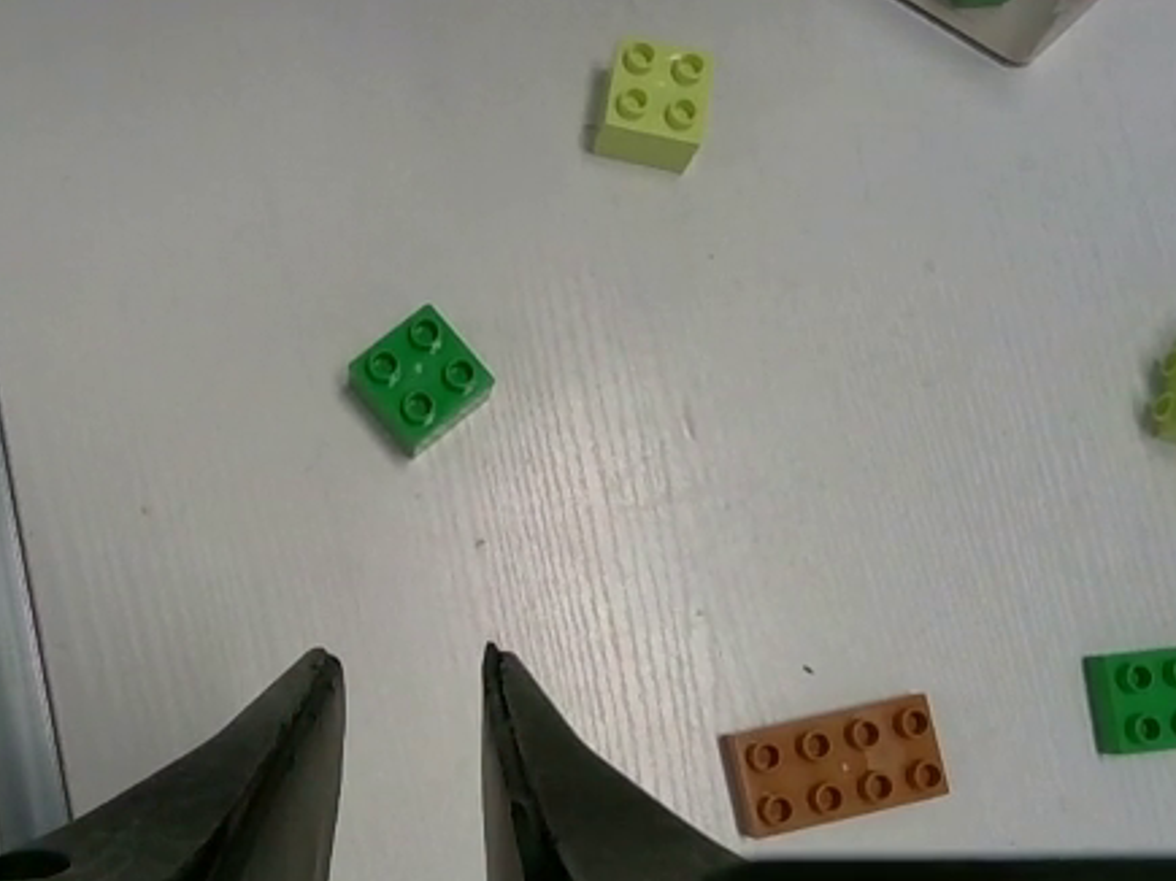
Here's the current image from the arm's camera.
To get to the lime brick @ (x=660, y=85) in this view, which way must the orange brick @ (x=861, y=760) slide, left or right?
Left.
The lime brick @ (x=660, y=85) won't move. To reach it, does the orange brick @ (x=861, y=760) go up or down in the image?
Up.
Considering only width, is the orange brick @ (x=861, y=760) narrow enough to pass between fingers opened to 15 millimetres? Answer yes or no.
No.
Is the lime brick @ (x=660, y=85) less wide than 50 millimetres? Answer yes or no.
Yes.
